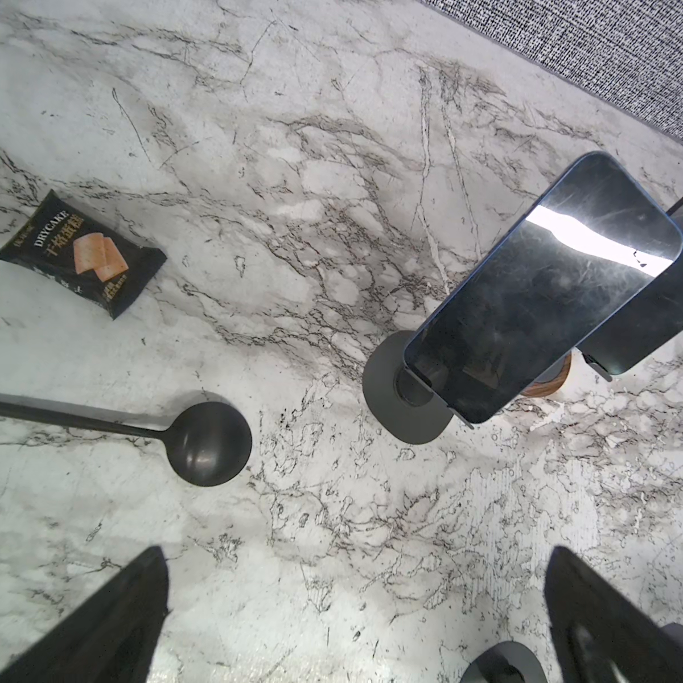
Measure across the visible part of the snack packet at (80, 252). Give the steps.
Physical span ≈ 4.2 cm
Endpoints: (63, 285), (98, 222)
Span in the image = √((98 - 63)² + (285 - 222)²) = 72 px
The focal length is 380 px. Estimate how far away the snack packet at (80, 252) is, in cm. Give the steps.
Depth = focal length · physical span / span in the image = 380 · 4.2 / 72 = 22.2 cm
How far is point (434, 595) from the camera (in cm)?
27.3
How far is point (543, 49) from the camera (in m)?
0.460
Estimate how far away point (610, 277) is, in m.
0.196
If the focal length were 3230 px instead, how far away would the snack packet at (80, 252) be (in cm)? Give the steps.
Depth = focal length · physical span / span in the image = 3230 · 4.2 / 72 = 188.4 cm
